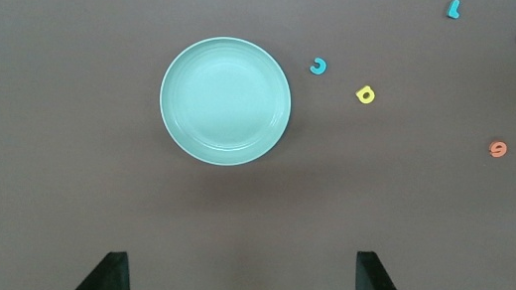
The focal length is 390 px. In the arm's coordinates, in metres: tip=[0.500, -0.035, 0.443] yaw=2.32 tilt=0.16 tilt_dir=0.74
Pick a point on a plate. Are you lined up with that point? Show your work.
Plate: at (223, 94)
Where the gripper would land: (261, 84)
Offset right in the image: about -0.059 m
Offset up in the image: about -0.015 m
Image right, in the arm's axes = (cos(yaw), sin(yaw)) = (cos(2.32), sin(2.32)) = (-0.681, 0.732)
Image up, in the arm's axes = (-sin(yaw), cos(yaw)) = (-0.732, -0.681)
Move = offset right * image right + offset up * image up = -0.059 * (-0.681, 0.732) + (-0.015) * (-0.732, -0.681) = (0.051, -0.033) m
New position = tip + move = (0.500, -0.035) + (0.051, -0.033) = (0.551, -0.068) m
Distance to move = sqrt(0.051^2 + (-0.033)^2) = 0.061 m
Lined up (within 0.02 m)? 0.061 >= 0.02, so no
